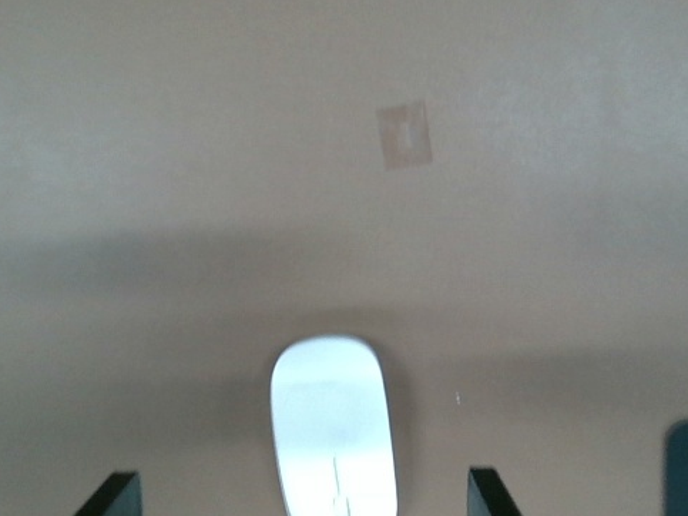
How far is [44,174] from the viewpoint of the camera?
282 millimetres

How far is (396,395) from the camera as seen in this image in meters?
0.289

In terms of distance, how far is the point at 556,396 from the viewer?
28.4 cm

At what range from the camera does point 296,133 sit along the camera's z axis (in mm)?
273

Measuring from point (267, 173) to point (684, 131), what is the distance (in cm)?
20.2

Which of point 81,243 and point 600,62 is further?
point 81,243

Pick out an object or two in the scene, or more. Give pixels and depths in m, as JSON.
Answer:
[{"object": "white mouse", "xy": [334, 441], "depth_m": 0.277}]

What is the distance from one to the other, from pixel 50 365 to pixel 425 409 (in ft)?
0.667

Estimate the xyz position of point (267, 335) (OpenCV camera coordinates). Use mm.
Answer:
(-40, 41, 288)

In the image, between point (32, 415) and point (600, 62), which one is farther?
point (32, 415)

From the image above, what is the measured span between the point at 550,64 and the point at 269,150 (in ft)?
0.460

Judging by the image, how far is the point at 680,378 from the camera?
10.98 inches

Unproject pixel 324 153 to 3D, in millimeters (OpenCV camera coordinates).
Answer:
(-10, -51, 274)

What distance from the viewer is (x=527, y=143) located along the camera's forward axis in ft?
0.879

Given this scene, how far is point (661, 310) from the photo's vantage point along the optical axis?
0.902 ft

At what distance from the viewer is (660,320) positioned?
0.904ft

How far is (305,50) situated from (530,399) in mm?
209
